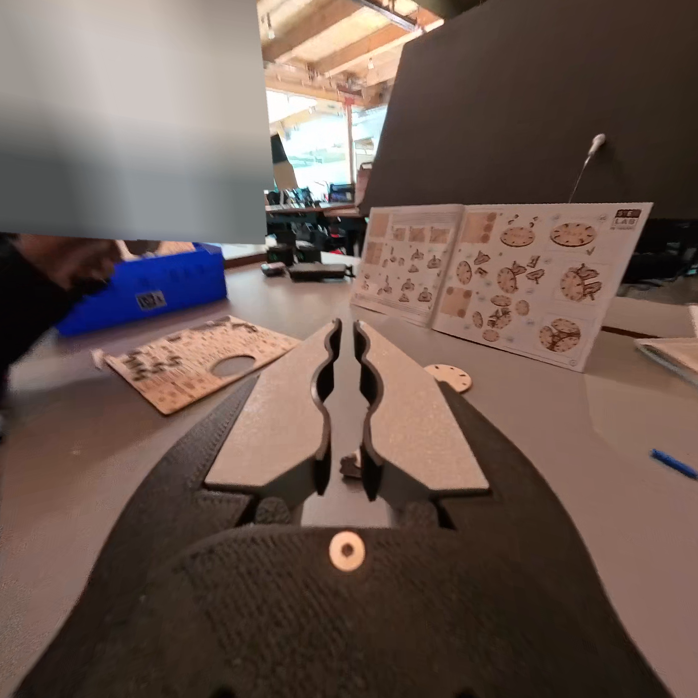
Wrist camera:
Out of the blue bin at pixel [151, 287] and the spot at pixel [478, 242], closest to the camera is the spot at pixel [478, 242].
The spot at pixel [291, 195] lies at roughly 309 centimeters from the camera.
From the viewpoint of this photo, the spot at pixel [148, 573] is 5 centimeters away.
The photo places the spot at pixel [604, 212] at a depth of 29 centimeters.
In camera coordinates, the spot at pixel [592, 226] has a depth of 30 centimeters.
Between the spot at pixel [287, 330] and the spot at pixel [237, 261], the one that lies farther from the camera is the spot at pixel [237, 261].
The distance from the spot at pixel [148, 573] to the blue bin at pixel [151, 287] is 57 centimeters.
